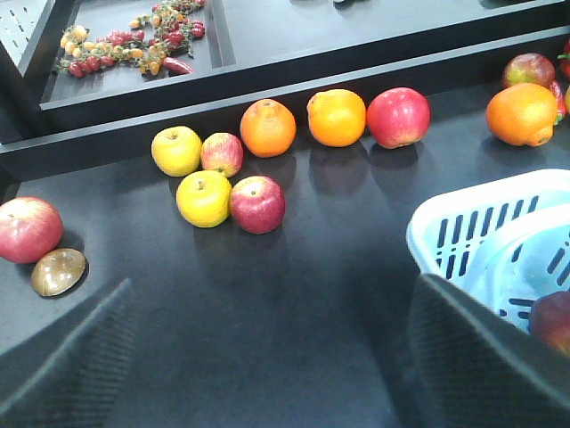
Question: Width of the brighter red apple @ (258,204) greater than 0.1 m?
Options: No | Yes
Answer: No

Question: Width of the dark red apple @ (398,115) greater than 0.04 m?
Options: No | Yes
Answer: Yes

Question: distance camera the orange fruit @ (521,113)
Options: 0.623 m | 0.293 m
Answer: 0.623 m

